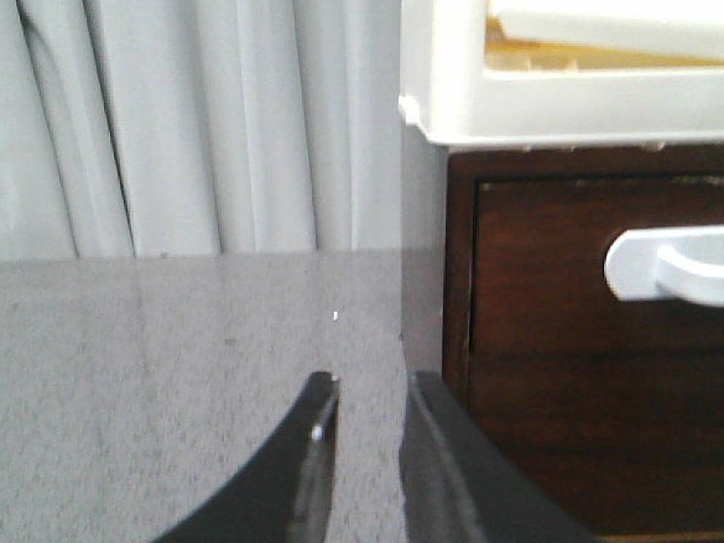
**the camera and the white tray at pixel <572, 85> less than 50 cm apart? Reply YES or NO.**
YES

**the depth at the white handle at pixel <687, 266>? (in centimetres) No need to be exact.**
around 24 cm

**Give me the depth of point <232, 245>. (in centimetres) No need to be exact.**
around 81 cm

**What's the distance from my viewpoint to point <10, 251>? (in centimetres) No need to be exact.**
around 79 cm

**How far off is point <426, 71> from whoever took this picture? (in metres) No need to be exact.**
around 0.27 m

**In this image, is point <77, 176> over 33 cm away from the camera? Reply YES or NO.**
YES

